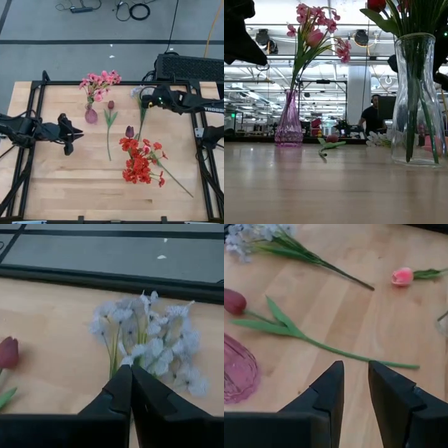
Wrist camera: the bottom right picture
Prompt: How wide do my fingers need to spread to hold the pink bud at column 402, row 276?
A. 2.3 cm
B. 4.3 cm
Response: B.

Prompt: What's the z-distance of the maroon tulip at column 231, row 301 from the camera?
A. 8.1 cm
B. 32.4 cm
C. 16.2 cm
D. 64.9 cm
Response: B.

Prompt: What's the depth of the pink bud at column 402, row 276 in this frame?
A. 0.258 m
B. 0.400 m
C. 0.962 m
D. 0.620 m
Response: B.

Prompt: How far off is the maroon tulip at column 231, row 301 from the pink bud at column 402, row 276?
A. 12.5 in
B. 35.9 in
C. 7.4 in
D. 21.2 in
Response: A.

